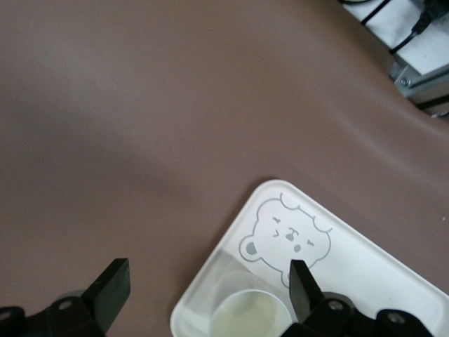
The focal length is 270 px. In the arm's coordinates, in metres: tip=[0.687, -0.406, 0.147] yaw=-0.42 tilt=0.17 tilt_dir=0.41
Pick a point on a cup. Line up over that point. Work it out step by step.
Cup: at (247, 310)
Going straight down, the gripper lands at: (203, 230)
Error right in the picture ≈ 0.050 m
Error up in the picture ≈ -0.094 m
Picture right, in the arm's axes = (cos(yaw), sin(yaw)) = (cos(-0.42), sin(-0.42)) = (0.913, -0.408)
Picture up, in the arm's axes = (-sin(yaw), cos(yaw)) = (0.408, 0.913)
Move = error right × picture right + error up × picture up = 0.050 × (0.913, -0.408) + (-0.094) × (0.408, 0.913) = (0.007, -0.106) m
Goal = tip + move = (0.687, -0.406) + (0.007, -0.106) = (0.694, -0.512) m
Length of the move = √(0.007² + (-0.106)²) = 0.106 m
Lined up before moving (within 0.02 m)? 0.106 ≥ 0.02, so no
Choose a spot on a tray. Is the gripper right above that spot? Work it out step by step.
Tray: at (281, 226)
Going straight down, the gripper lands at: (203, 230)
Error right in the picture ≈ 0.093 m
Error up in the picture ≈ 0.001 m
Picture right, in the arm's axes = (cos(yaw), sin(yaw)) = (cos(-0.42), sin(-0.42)) = (0.913, -0.408)
Picture up, in the arm's axes = (-sin(yaw), cos(yaw)) = (0.408, 0.913)
Move = error right × picture right + error up × picture up = 0.093 × (0.913, -0.408) + 0.001 × (0.408, 0.913) = (0.085, -0.037) m
Goal = tip + move = (0.687, -0.406) + (0.085, -0.037) = (0.772, -0.443) m
Length of the move = √(0.085² + (-0.037)²) = 0.093 m
Lined up (within 0.02 m)? 0.093 ≥ 0.02, so no
